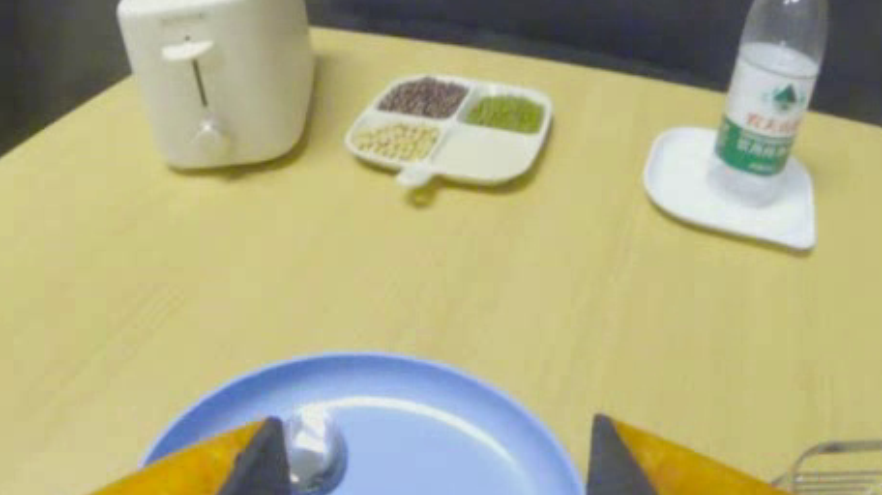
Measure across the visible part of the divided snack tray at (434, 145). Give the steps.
True size: about 17.4 cm
Edges: (347, 130), (548, 130)
Apparent size = 548 - 347 = 201 px
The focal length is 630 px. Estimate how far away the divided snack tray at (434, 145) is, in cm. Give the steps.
Distance = focal length * true size / apparent size = 630 * 17.4 / 201 = 54.5 cm
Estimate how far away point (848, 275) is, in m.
0.394
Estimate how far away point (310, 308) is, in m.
0.384
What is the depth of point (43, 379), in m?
0.319
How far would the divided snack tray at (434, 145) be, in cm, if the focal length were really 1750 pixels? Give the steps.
Distance = focal length * true size / apparent size = 1750 * 17.4 / 201 = 151.5 cm
